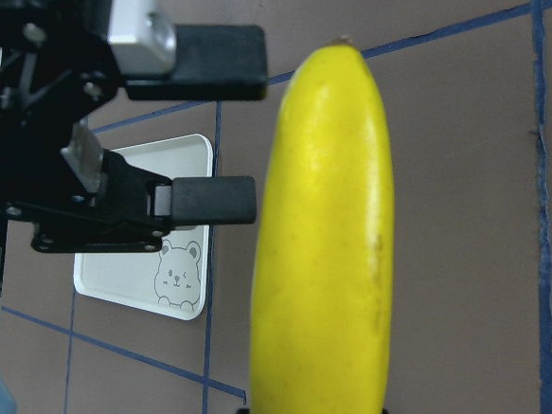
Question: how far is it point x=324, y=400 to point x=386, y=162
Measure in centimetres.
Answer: 6.8 centimetres.

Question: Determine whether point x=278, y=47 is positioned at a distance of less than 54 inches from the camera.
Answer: Yep.

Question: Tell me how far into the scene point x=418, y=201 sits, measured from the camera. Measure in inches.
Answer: 16.7 inches.

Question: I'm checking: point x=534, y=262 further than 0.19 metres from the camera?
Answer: Yep.

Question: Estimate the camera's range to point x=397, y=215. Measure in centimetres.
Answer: 43.7 centimetres.

